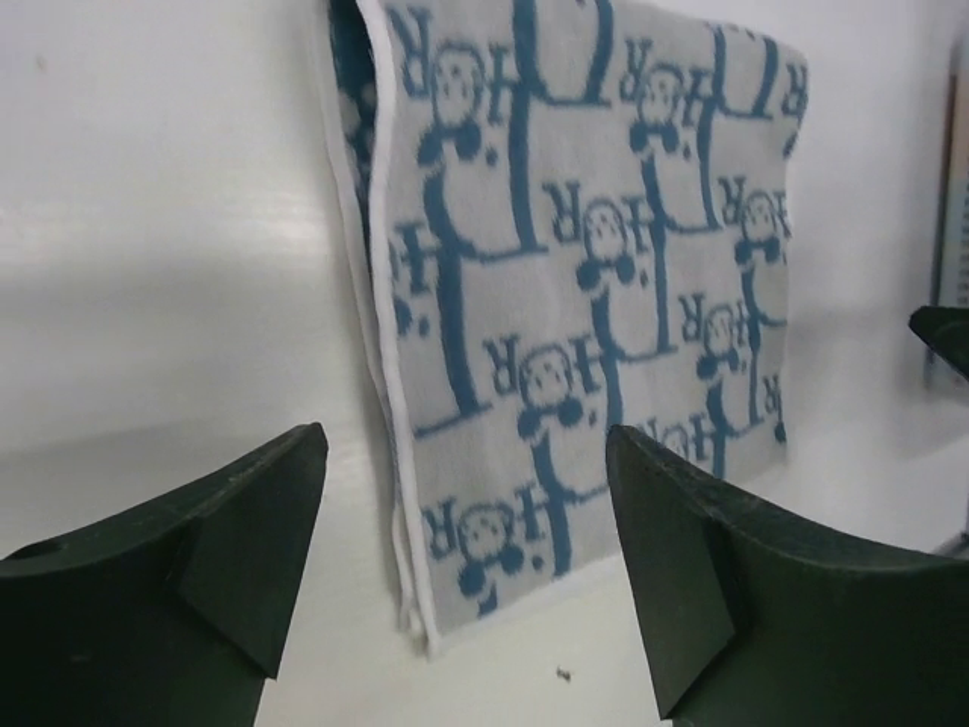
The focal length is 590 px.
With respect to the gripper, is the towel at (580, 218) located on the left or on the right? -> right
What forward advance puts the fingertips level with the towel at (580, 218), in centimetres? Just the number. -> 12.1
